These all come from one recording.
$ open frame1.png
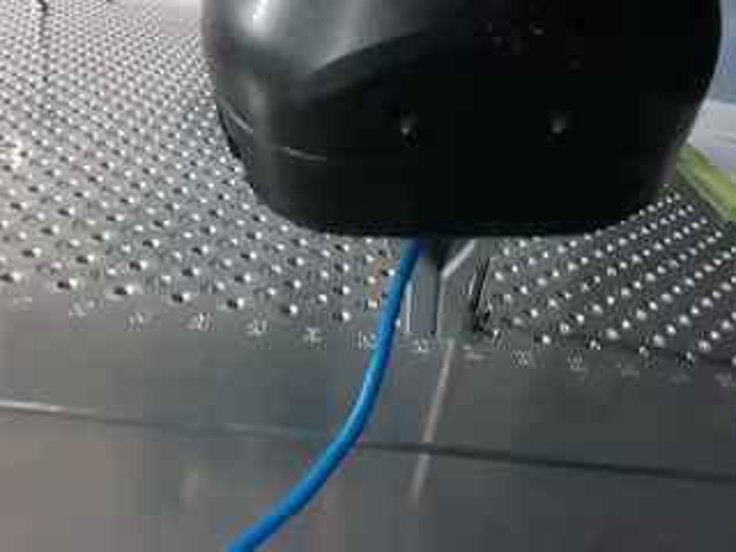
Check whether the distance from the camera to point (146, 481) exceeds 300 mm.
no

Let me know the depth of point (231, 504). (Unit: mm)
Its depth is about 176 mm.

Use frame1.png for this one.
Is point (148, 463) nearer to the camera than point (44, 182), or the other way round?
The closer one is point (148, 463).

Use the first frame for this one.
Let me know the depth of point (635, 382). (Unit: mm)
Approximately 256 mm.

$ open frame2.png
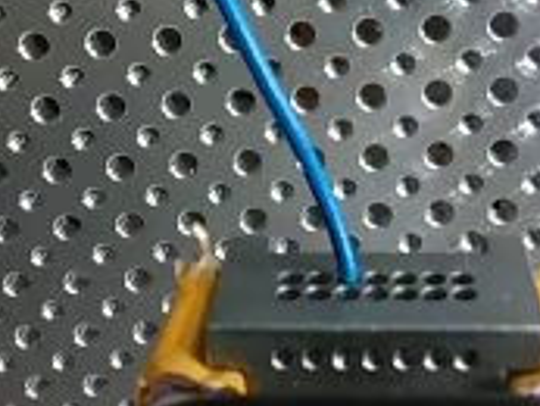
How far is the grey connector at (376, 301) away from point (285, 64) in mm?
Approximately 173 mm.

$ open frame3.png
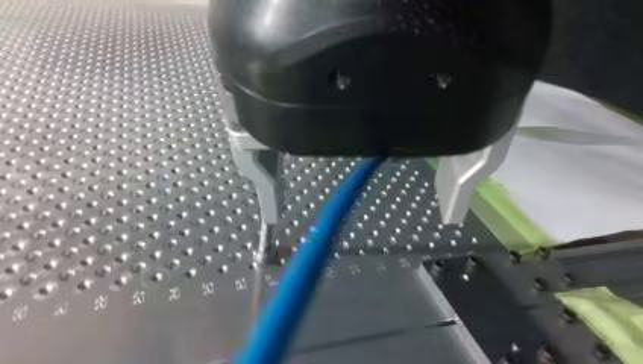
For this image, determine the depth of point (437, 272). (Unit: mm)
I'd estimate 325 mm.

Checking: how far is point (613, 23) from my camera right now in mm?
729 mm or so.

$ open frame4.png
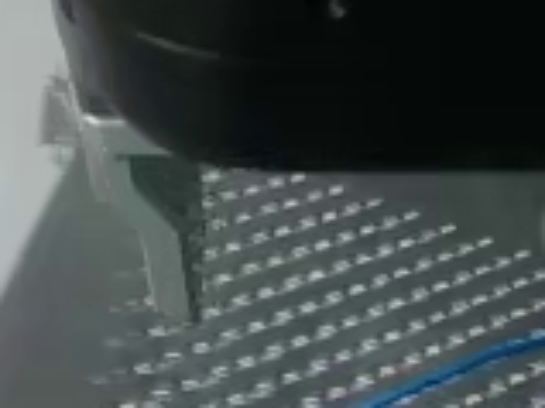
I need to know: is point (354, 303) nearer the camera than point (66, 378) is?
no

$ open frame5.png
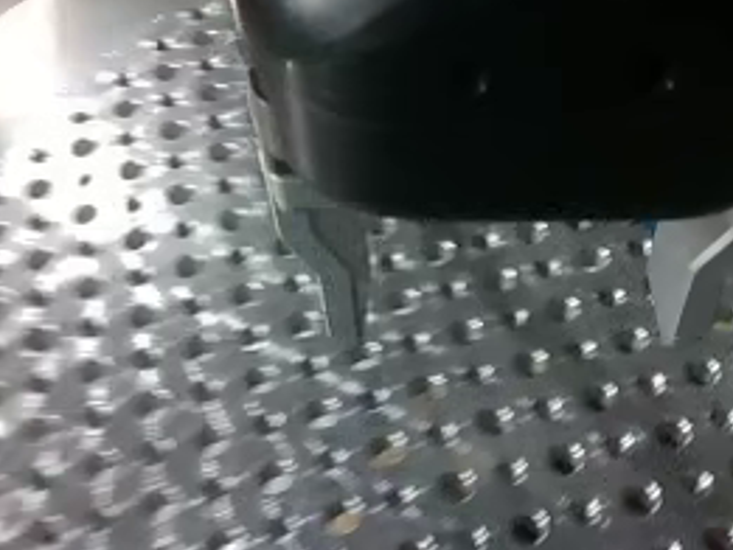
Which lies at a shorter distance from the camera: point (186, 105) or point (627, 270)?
Point (627, 270) is closest.

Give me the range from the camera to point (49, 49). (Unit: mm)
Somewhere near 317 mm.

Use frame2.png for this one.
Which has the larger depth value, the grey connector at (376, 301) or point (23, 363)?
Probably point (23, 363).

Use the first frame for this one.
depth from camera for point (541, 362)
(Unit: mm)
Approximately 259 mm.

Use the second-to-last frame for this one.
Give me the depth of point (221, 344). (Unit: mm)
439 mm or so.

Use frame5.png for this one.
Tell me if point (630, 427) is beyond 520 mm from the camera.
no

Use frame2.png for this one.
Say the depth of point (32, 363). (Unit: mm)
The depth is 338 mm.

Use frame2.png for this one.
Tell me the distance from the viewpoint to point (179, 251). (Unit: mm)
Close to 314 mm.

